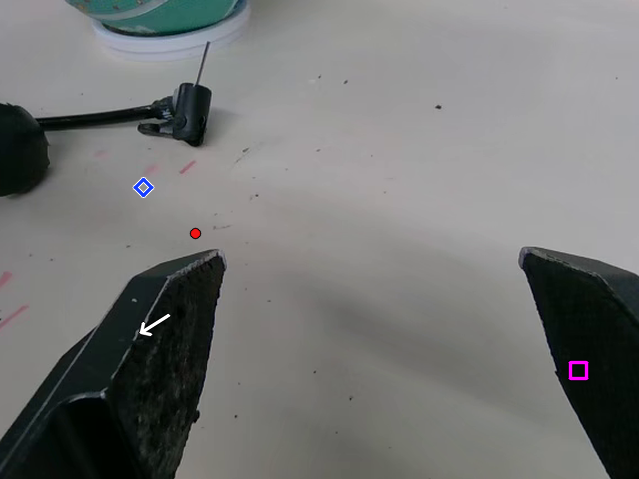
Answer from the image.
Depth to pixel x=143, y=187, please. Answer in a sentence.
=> The depth is 8.6 inches.
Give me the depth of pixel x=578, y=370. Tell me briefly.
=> Maybe 3.1 inches.
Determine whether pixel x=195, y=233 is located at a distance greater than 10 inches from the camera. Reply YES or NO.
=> NO
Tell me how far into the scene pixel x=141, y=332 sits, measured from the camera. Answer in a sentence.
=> The camera is 2.5 inches from pixel x=141, y=332.
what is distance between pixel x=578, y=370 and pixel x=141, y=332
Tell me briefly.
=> About 3.0 inches, straight-line.
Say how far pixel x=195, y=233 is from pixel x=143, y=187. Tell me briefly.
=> Approximately 1.8 inches.
